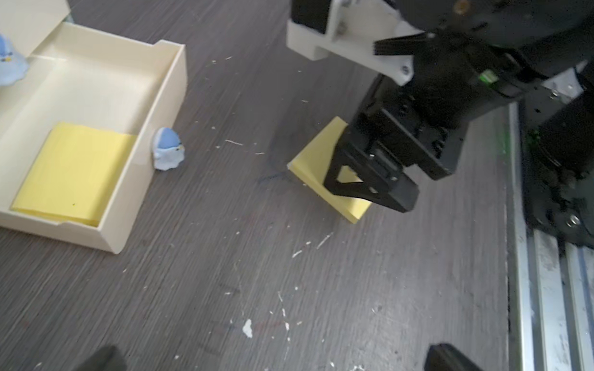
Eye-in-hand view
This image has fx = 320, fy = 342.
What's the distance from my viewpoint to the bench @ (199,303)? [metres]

0.226 metres from the camera.

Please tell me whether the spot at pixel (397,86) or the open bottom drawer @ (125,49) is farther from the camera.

The more distant is the open bottom drawer @ (125,49).

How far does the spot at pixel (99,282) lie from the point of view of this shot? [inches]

Its depth is about 8.5 inches.

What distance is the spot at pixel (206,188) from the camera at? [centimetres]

It's 27.4 centimetres away.

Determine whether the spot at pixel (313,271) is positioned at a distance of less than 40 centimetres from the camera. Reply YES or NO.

YES.

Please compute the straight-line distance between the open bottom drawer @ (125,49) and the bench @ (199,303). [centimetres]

Approximately 22.5 centimetres.

